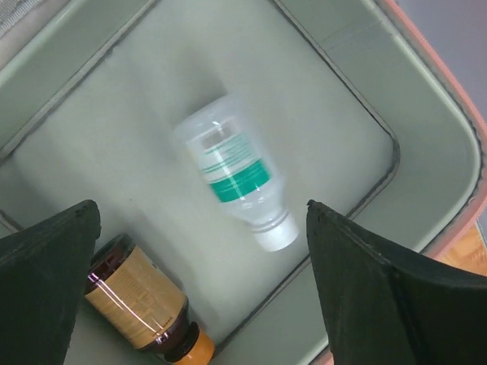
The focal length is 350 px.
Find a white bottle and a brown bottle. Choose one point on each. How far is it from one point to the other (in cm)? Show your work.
White bottle: at (241, 175), depth: about 21.0 cm
Brown bottle: at (131, 292), depth: about 20.9 cm
Offset across the image: about 9.6 cm
Depth offset = 21.0 - 20.9 = 0.1 cm
Straight-line distance = sqrt(offset across the image^2 + depth offset^2) = sqrt(9.6^2 + 0.1^2) = 9.6 cm
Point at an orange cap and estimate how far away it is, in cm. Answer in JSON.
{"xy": [203, 345], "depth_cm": 23.4}
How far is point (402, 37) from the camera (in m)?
0.18
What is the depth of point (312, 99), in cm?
25.0
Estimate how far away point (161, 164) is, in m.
0.24
